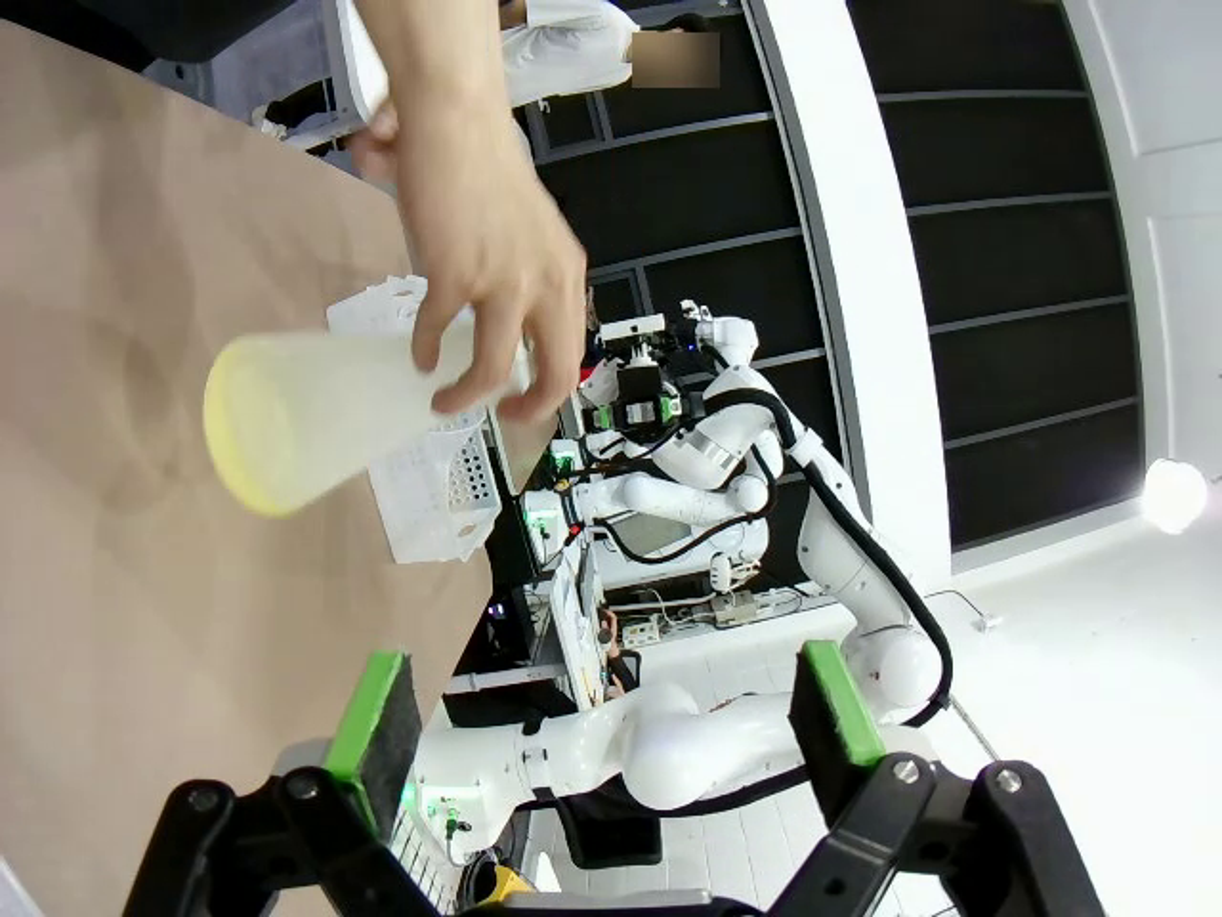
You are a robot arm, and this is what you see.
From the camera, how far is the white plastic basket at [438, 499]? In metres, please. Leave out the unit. 0.651
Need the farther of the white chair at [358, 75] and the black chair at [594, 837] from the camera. black chair
